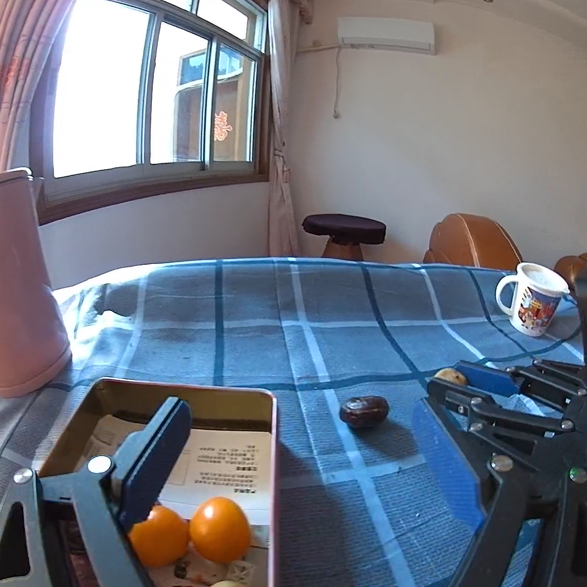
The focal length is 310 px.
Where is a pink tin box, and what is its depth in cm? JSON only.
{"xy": [273, 475], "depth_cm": 14.9}
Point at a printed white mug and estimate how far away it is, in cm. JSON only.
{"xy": [531, 301], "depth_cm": 37.6}
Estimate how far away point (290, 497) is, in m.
0.18
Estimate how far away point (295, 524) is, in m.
0.16
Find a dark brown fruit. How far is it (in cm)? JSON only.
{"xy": [364, 411], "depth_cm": 23.0}
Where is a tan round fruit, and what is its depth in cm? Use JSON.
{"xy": [449, 375], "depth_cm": 20.3}
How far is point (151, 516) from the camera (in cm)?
12.8
